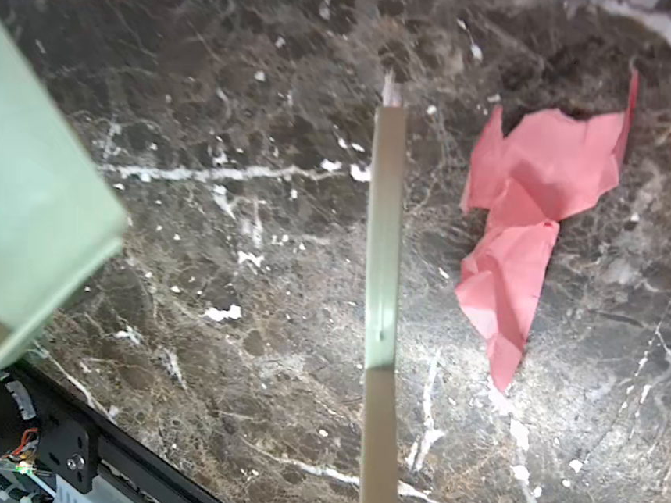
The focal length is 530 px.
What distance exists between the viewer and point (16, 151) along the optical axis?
19.6cm

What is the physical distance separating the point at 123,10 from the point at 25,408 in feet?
1.070

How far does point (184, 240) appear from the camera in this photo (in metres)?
0.351

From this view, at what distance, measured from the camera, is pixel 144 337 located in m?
0.391

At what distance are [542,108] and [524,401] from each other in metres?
0.124

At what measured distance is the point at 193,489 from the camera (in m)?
0.390

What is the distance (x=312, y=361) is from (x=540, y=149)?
16.7cm

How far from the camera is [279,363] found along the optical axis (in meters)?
0.324

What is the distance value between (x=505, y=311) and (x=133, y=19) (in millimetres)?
271

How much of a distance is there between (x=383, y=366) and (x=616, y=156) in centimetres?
14.5

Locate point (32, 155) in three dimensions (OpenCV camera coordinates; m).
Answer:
(-0.102, -0.029, 0.192)

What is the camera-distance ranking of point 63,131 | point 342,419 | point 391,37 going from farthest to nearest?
1. point 342,419
2. point 391,37
3. point 63,131

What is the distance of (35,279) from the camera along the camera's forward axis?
0.202 meters

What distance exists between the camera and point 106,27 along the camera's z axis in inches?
14.00

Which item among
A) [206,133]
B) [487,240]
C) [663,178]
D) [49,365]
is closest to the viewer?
[663,178]

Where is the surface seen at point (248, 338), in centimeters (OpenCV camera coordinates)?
(-5.4, 5.3, 33.4)

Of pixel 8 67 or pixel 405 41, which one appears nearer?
pixel 8 67

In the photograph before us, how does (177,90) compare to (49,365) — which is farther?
(49,365)

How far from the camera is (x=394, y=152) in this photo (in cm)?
13.0

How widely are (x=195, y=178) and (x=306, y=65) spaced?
0.331 ft

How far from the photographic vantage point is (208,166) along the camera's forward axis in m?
0.330

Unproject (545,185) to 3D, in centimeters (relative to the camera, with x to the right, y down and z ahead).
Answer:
(8.8, -2.5, 21.9)

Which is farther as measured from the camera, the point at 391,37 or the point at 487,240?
the point at 391,37
